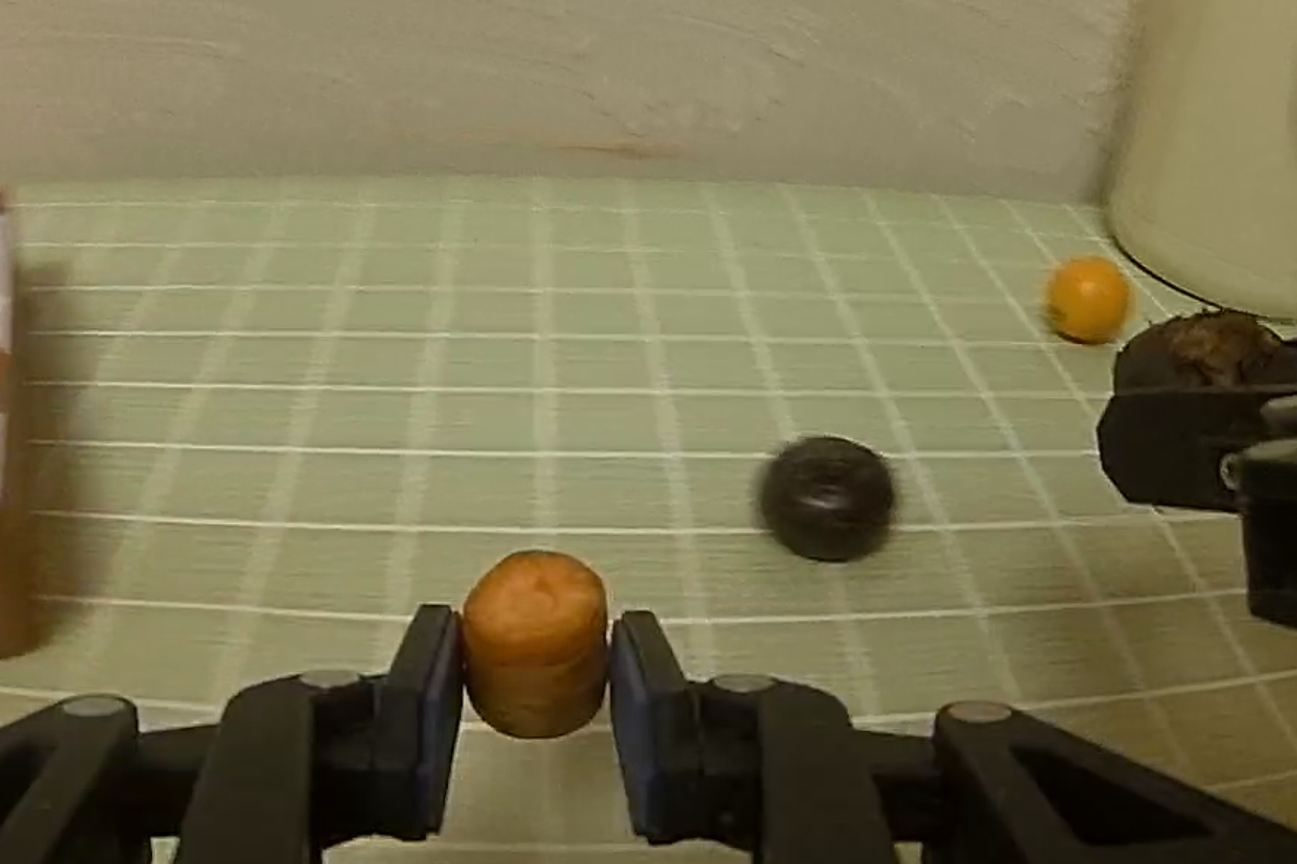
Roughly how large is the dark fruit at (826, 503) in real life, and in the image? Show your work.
Actual size ≈ 3.4 cm
Edge pixels: (826, 437), (826, 561)
Apparent size = 561 - 437 = 124 px
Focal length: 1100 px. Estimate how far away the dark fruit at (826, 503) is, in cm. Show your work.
Distance = focal length * actual size / apparent size = 1100 * 3.4 / 124 = 30.2 cm
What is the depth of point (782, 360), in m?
0.369
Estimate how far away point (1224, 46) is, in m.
0.371
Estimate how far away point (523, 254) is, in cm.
43.2
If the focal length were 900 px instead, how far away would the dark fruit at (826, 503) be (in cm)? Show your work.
Distance = focal length * actual size / apparent size = 900 * 3.4 / 124 = 24.7 cm
